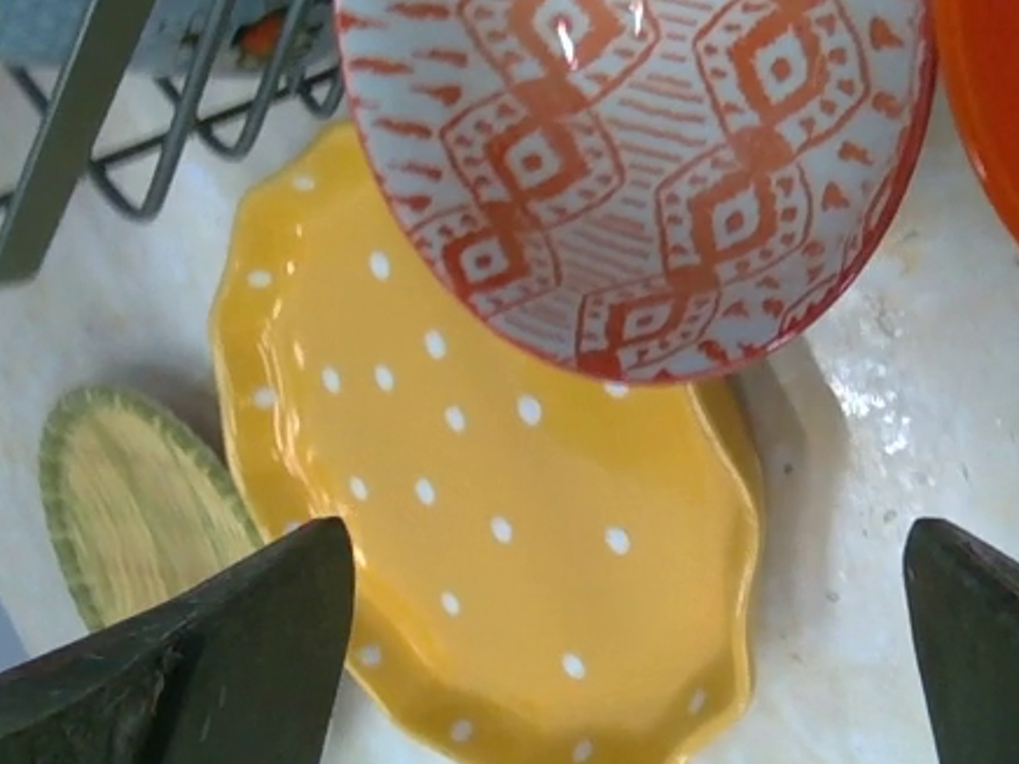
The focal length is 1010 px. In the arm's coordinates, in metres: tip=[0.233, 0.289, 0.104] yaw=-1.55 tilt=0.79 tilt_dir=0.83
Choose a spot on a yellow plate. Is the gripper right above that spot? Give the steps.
Yellow plate: pixel (543, 491)
Where the gripper would land: (881, 380)
Offset right in the picture ~ -0.088 m
Offset up in the picture ~ -0.047 m
Picture right, in the arm's axes = (cos(yaw), sin(yaw)) = (cos(-1.55), sin(-1.55)) = (0.021, -1.000)
Picture up, in the arm's axes = (-sin(yaw), cos(yaw)) = (1.000, 0.021)
Move = offset right * picture right + offset up * picture up = -0.088 * (0.021, -1.000) + (-0.047) * (1.000, 0.021) = (-0.049, 0.087) m
Goal = tip + move = (0.233, 0.289) + (-0.049, 0.087) = (0.184, 0.376) m
Length of the move = sqrt((-0.049)**2 + 0.087**2) = 0.100 m
Lined up (within 0.02 m)? 0.100 >= 0.02, so no
